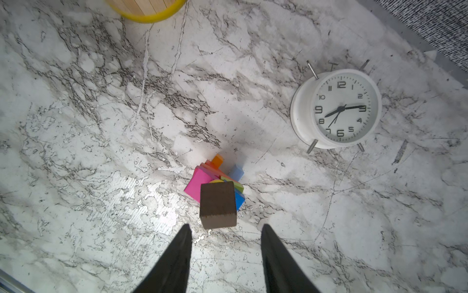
Question: What left-right and up-down translation of the end effector aligns it with the white alarm clock, leaving depth alone?
A: right by 6.3 in / up by 1.2 in
B: left by 6.3 in / down by 1.2 in
C: right by 6.3 in / down by 1.2 in
D: left by 6.3 in / up by 1.2 in
Answer: A

Question: The dark brown block within 0.6 in of the fingers' ends?
A: No
B: Yes
Answer: A

Question: gripper pushed 10 in where it points... still short of the white alarm clock?
A: Yes
B: No
Answer: B

